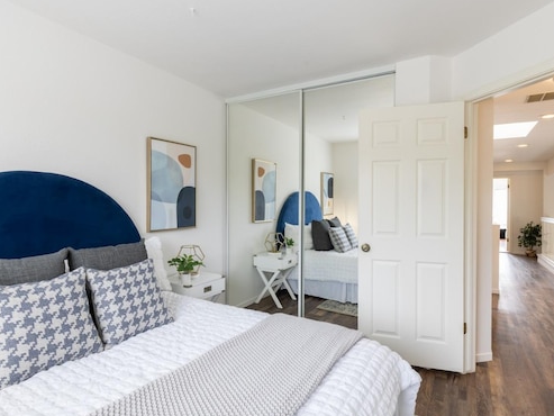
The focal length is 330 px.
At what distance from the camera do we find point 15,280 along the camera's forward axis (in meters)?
1.44

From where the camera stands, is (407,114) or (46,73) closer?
(46,73)

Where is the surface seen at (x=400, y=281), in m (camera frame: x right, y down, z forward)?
(0.95, 0.57, 2.60)

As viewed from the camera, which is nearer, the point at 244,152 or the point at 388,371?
the point at 388,371

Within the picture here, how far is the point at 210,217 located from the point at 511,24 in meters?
2.80

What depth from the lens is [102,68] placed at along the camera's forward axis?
2305mm

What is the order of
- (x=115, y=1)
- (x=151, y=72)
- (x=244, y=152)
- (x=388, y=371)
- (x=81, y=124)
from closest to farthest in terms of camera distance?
1. (x=388, y=371)
2. (x=115, y=1)
3. (x=81, y=124)
4. (x=151, y=72)
5. (x=244, y=152)

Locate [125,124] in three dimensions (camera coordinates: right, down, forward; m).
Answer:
(-1.16, -0.64, 2.48)

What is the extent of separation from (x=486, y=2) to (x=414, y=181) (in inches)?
45.7

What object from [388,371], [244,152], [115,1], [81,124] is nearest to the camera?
[388,371]

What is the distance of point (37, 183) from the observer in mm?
1867

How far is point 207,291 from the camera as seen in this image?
2767 millimetres

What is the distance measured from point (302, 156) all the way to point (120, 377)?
2.42 m

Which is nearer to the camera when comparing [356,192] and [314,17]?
[314,17]

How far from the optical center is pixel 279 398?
112cm

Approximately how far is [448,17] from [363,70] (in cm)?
85

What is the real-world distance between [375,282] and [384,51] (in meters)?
1.77

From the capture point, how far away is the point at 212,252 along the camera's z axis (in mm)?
3423

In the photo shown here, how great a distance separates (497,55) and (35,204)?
3.02 meters

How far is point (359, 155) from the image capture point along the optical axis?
8.86ft

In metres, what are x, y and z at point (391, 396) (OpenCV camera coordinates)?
(0.46, 0.76, 1.38)

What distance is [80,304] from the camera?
4.84ft

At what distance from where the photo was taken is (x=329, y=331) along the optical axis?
1673 mm
